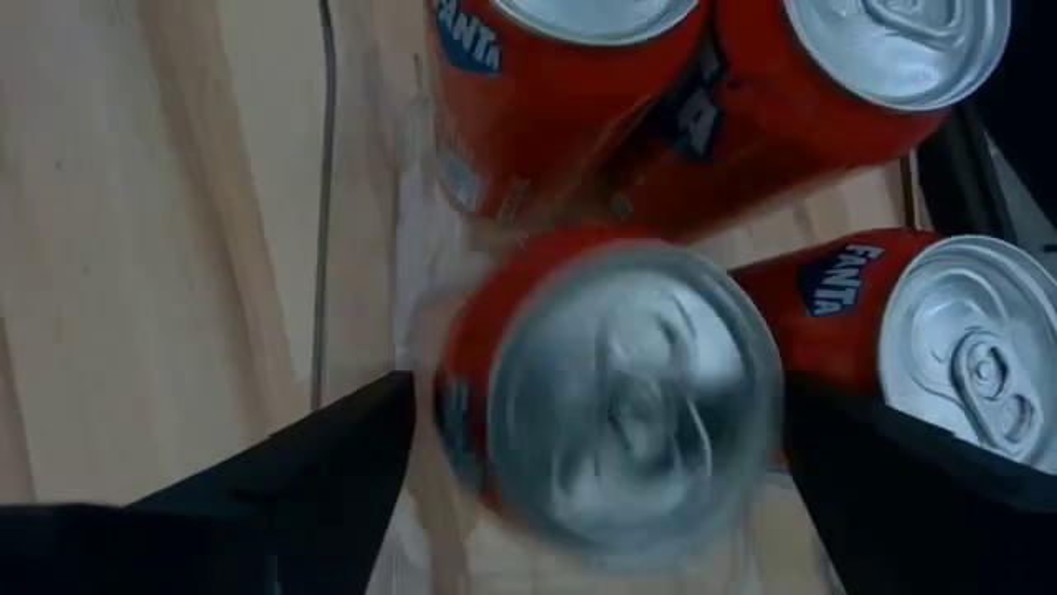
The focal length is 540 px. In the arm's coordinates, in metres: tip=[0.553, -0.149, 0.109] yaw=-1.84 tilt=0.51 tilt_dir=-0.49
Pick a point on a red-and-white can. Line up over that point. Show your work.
Red-and-white can: at (611, 372)
Spot straight below the gripper: (583, 391)
Error right in the picture ≈ -0.001 m
Error up in the picture ≈ 0.004 m
Picture right, in the arm's axes = (cos(yaw), sin(yaw)) = (cos(-1.84), sin(-1.84)) = (-0.266, -0.964)
Picture up, in the arm's axes = (-sin(yaw), cos(yaw)) = (0.964, -0.266)
Move = error right · picture right + error up · picture up = -0.001 · (-0.266, -0.964) + 0.004 · (0.964, -0.266) = (0.004, 0.000) m
New position = tip + move = (0.553, -0.149) + (0.004, 0.000) = (0.557, -0.149) m
Distance to move = √(0.004² + 0.000²) = 0.004 m
Lined up before the move (within 0.02 m)? 0.004 < 0.02, so yes
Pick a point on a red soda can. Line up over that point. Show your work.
Red soda can: at (552, 66)
Spot straight below the gripper: (583, 391)
Error right in the picture ≈ -0.009 m
Error up in the picture ≈ 0.063 m
Picture right, in the arm's axes = (cos(yaw), sin(yaw)) = (cos(-1.84), sin(-1.84)) = (-0.266, -0.964)
Picture up, in the arm's axes = (-sin(yaw), cos(yaw)) = (0.964, -0.266)
Move = error right · picture right + error up · picture up = -0.009 · (-0.266, -0.964) + 0.063 · (0.964, -0.266) = (0.063, -0.008) m
New position = tip + move = (0.553, -0.149) + (0.063, -0.008) = (0.616, -0.157) m
Distance to move = √(0.063² + (-0.008)²) = 0.064 m
Lined up before the move (within 0.02 m)? 0.064 ≥ 0.02, so no
